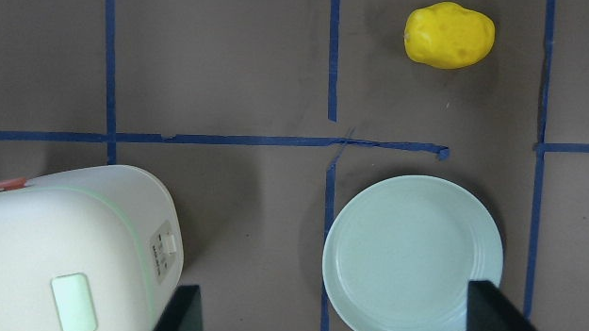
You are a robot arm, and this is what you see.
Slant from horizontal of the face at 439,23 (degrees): 15
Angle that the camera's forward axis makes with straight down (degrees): 10
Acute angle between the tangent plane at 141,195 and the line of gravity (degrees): 4
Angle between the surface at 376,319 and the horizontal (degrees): 23
